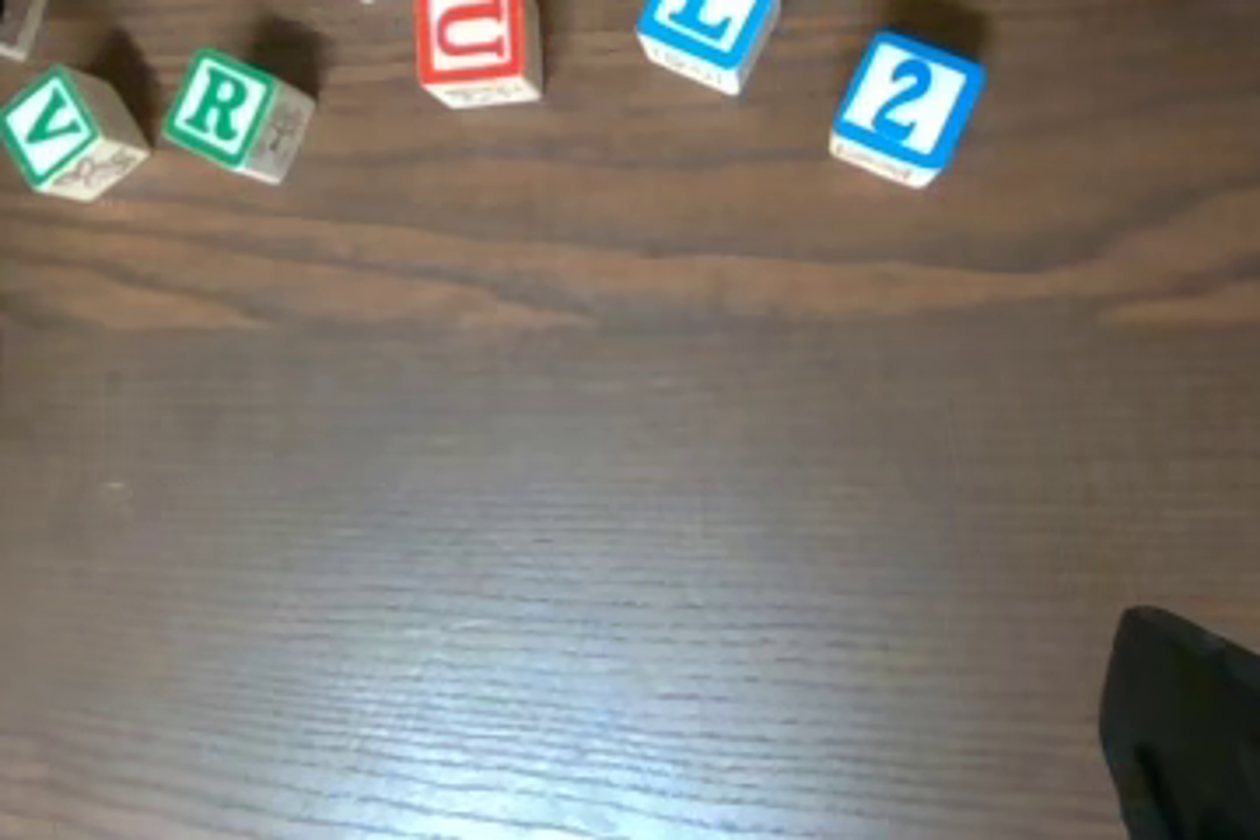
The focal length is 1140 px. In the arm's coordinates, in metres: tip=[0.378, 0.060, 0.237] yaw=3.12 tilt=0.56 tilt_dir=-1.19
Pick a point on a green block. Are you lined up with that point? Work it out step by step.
Green block: at (229, 96)
Going straight down, the gripper lands at: (689, 508)
Error right in the picture ≈ -0.133 m
Error up in the picture ≈ 0.121 m
Picture right, in the arm's axes = (cos(yaw), sin(yaw)) = (cos(3.12), sin(3.12)) = (-1.000, 0.022)
Picture up, in the arm's axes = (-sin(yaw), cos(yaw)) = (-0.022, -1.000)
Move = error right * picture right + error up * picture up = -0.133 * (-1.000, 0.022) + 0.121 * (-0.022, -1.000) = (0.130, -0.124) m
New position = tip + move = (0.378, 0.060) + (0.130, -0.124) = (0.508, -0.064) m
Length of the move = sqrt(0.130^2 + (-0.124)^2) = 0.180 m
Lined up (within 0.02 m)? 0.180 >= 0.02, so no
